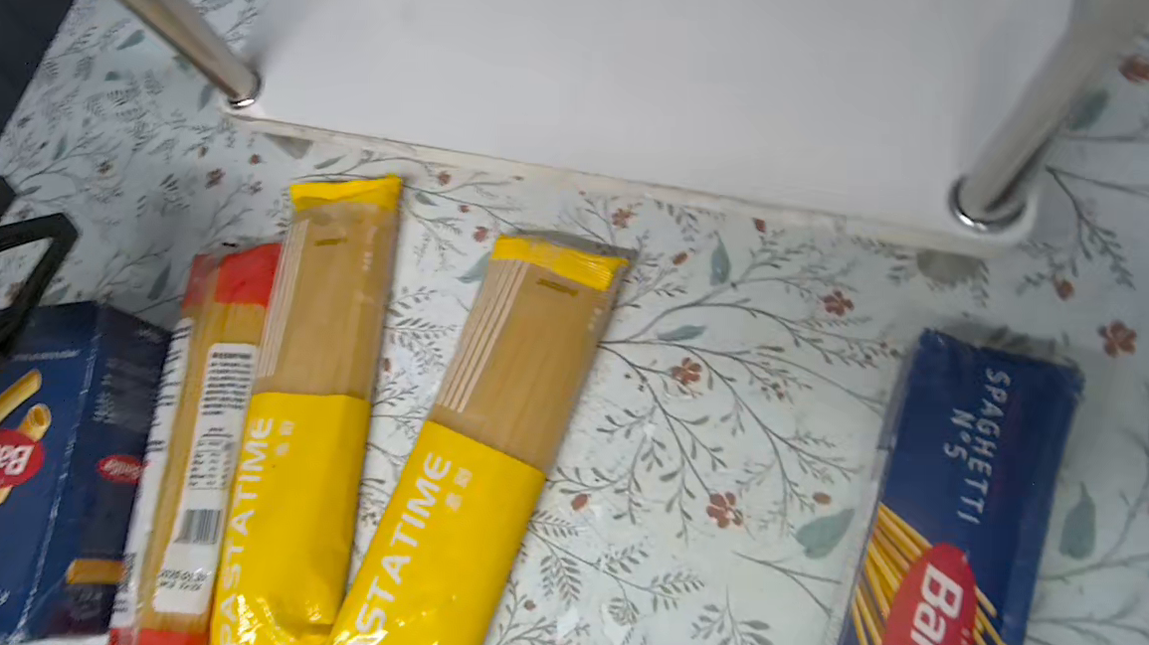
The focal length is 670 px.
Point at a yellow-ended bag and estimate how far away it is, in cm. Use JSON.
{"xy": [417, 612], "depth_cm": 36.3}
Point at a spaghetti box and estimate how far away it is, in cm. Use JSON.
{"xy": [6, 554], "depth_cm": 40.8}
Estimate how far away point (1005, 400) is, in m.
0.304
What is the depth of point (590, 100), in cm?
38.8
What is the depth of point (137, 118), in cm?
60.4
